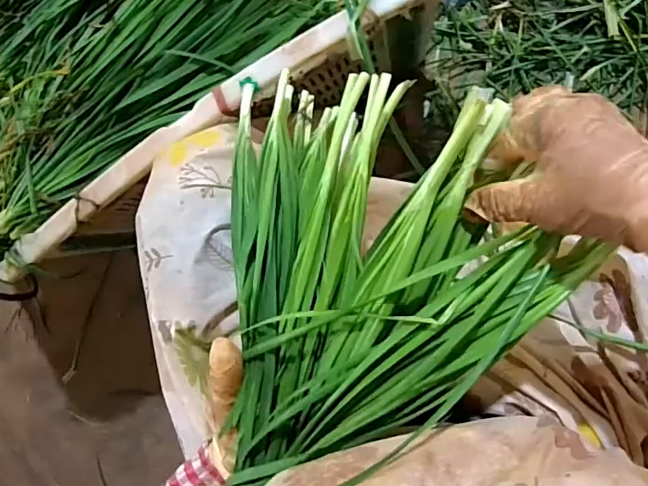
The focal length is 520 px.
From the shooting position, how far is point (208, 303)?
0.383 m

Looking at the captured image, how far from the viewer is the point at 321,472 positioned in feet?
0.884

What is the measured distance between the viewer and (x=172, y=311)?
0.384 m

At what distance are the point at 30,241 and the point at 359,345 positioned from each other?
40.0cm

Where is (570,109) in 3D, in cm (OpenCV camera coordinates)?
(12.5, -6.9, 24.0)

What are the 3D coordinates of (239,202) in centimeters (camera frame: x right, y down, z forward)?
(-5.8, -2.7, 35.3)

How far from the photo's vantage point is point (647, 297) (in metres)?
0.363

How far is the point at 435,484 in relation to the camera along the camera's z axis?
0.241 meters

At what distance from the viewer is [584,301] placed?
16.92 inches

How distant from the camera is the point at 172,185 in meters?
0.385

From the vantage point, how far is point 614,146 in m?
0.222

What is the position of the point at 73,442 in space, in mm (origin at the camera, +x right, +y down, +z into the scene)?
(-514, 388, 898)

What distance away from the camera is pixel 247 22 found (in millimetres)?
516
